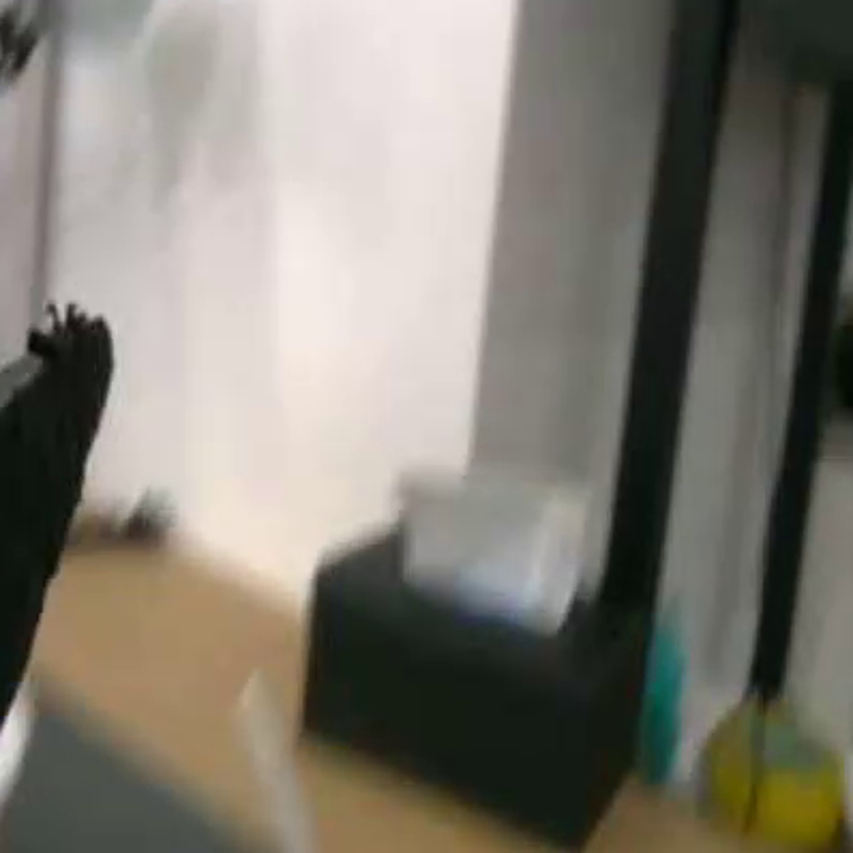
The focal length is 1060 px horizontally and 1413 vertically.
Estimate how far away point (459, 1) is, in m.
0.827
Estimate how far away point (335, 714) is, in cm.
70.8
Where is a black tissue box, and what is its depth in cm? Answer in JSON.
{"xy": [515, 716], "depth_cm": 65.3}
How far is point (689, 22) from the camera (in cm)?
81.7
